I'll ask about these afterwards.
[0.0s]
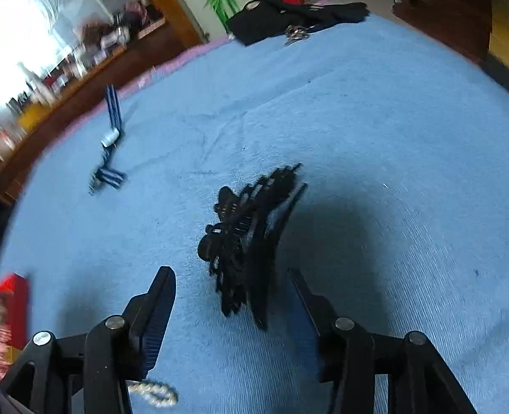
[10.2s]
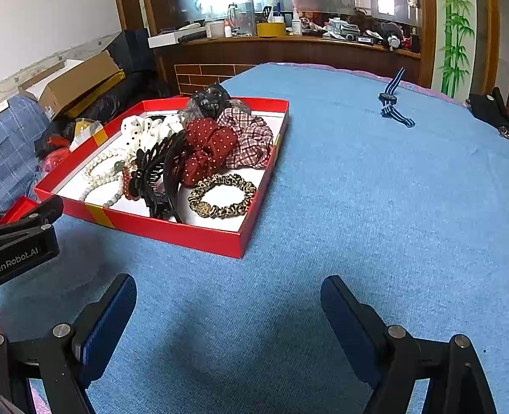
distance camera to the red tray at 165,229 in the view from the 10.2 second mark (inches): 7.6
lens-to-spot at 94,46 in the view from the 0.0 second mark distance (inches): 21.1
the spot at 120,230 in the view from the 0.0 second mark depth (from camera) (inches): 9.9
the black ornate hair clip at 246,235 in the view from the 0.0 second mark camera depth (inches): 6.2
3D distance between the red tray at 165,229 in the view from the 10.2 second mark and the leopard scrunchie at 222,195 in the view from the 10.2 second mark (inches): 2.8
